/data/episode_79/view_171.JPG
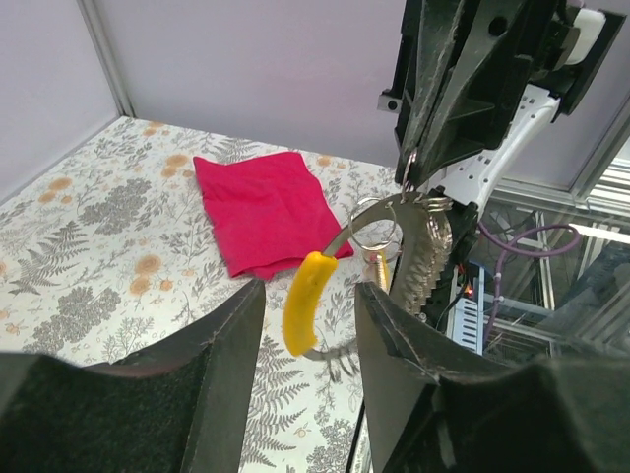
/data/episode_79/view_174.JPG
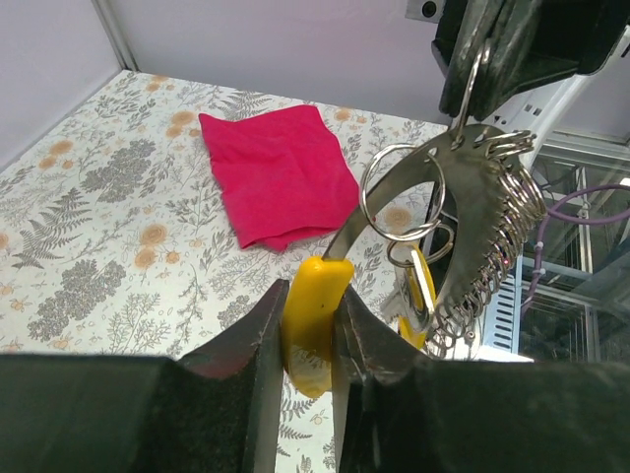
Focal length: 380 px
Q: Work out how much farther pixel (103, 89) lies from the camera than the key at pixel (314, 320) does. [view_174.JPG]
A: about 26.8 inches
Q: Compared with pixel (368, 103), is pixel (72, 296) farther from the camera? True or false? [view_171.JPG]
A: false
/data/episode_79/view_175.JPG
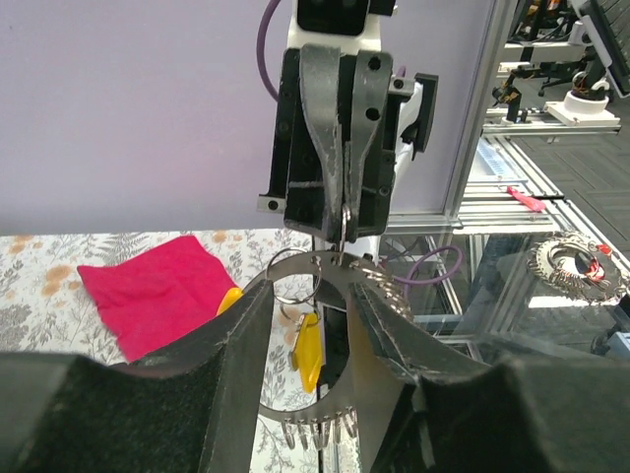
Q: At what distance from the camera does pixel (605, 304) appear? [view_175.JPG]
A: about 25.0 inches
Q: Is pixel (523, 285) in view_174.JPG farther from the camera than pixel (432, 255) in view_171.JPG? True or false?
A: true
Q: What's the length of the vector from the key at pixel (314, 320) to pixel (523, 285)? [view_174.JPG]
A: about 18.7 inches
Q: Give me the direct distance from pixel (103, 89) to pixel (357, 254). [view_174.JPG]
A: about 26.2 inches
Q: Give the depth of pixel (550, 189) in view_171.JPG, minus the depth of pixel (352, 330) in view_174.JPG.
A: 25.4 inches
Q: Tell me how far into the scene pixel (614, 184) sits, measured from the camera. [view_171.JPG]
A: about 29.7 inches
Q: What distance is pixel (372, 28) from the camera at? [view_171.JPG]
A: about 25.9 inches
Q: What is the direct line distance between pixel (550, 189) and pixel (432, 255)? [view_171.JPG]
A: about 27.2 inches
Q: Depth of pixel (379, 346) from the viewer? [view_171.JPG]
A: about 4.0 inches
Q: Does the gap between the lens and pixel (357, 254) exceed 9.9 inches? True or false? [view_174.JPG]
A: true
